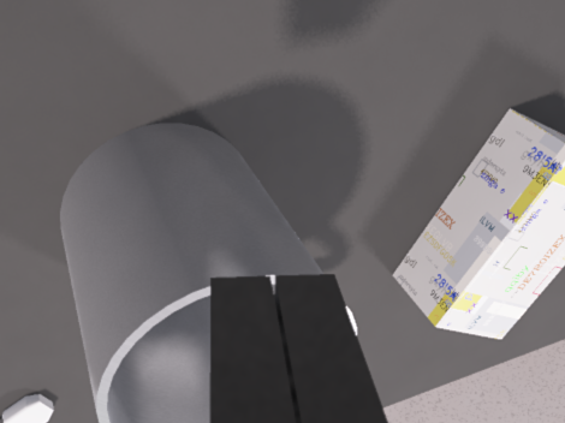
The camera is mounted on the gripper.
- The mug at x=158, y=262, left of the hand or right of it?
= left
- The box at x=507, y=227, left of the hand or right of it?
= right
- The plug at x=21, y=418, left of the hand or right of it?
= left
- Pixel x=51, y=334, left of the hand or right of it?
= left
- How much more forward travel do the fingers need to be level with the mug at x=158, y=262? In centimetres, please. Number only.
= 4.9
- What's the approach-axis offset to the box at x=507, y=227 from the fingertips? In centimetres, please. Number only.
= 14.1
